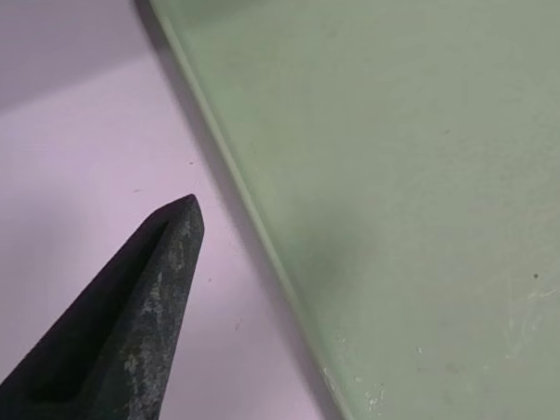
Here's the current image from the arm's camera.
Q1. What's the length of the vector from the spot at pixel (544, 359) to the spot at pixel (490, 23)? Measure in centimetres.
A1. 13.5cm

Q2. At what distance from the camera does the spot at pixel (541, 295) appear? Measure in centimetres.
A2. 21.7cm

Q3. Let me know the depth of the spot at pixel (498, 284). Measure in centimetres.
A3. 21.8cm

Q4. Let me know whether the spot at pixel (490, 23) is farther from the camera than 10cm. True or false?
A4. true

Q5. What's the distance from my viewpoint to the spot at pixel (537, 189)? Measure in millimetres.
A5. 224mm

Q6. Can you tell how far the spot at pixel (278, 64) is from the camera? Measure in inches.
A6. 9.3in

